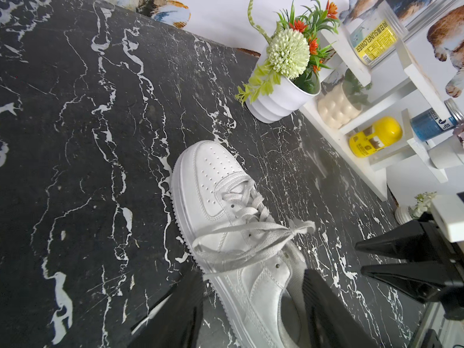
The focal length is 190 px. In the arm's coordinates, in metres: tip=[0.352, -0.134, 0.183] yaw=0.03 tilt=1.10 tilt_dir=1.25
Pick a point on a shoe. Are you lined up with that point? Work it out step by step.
Shoe: at (244, 253)
Where the gripper would land if lowered vertically: (168, 285)
Error right in the image ~ 0.049 m
Error up in the image ~ 0.027 m
Image right, in the arm's axes = (cos(yaw), sin(yaw)) = (cos(0.03), sin(0.03)) = (1.000, 0.030)
Image up, in the arm's axes = (-sin(yaw), cos(yaw)) = (-0.030, 1.000)
Move = error right * image right + error up * image up = 0.049 * (1.000, 0.030) + 0.027 * (-0.030, 1.000) = (0.048, 0.028) m
Target = tip + move = (0.352, -0.134) + (0.048, 0.028) = (0.400, -0.106) m
Length of the move = sqrt(0.048**2 + 0.028**2) = 0.056 m
Lined up (within 0.02 m)? 0.056 >= 0.02, so no
